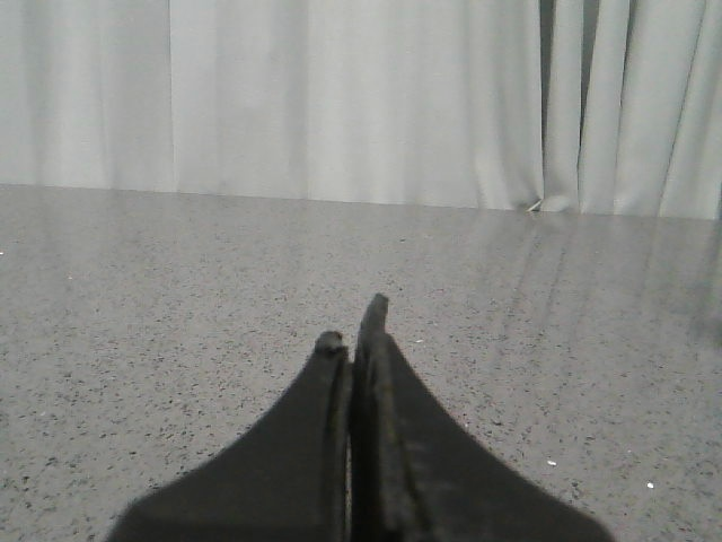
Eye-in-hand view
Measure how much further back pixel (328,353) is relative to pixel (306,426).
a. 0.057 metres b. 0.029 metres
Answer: b
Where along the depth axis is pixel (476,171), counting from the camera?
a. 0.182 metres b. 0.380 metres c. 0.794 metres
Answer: c
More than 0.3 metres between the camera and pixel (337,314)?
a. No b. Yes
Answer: b
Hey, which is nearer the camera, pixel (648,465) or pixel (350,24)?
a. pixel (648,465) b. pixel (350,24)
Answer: a
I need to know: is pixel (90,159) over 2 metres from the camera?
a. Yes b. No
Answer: b
